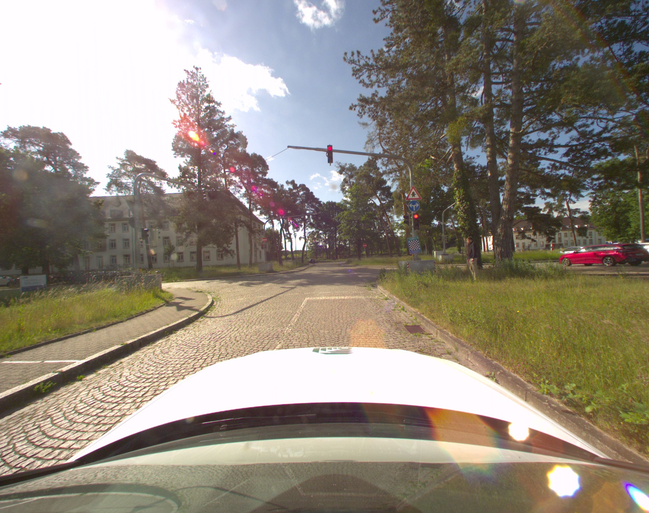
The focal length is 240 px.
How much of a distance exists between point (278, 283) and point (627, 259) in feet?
70.4

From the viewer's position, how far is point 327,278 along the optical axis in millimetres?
17368

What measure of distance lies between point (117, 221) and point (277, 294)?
203ft

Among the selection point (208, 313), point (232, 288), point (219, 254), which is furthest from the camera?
point (219, 254)

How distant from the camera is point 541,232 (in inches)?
1226

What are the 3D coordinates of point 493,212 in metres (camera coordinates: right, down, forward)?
(8.48, -2.17, 12.49)

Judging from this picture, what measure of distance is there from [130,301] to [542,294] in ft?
38.7

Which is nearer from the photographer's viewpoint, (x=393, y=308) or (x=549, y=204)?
(x=393, y=308)

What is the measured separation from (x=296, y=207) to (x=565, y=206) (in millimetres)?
82670

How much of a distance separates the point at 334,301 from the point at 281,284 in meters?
7.40

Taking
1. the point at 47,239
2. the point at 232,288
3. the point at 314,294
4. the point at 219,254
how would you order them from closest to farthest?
the point at 314,294 < the point at 232,288 < the point at 47,239 < the point at 219,254

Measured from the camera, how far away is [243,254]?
52976mm

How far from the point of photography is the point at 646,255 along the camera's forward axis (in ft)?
47.9

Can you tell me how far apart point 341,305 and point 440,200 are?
1535 inches

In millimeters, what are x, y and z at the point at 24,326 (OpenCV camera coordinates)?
(-6648, 1526, 5305)

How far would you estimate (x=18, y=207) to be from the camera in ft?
78.5

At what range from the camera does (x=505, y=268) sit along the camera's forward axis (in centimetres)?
944

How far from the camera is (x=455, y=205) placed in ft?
43.8

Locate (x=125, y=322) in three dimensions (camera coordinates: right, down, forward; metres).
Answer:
(-5.37, 1.76, 6.41)

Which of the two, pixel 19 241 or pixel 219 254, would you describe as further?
pixel 219 254

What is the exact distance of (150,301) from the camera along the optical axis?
8.99 metres

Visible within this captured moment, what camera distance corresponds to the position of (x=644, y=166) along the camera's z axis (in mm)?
11025

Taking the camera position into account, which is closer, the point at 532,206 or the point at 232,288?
the point at 232,288
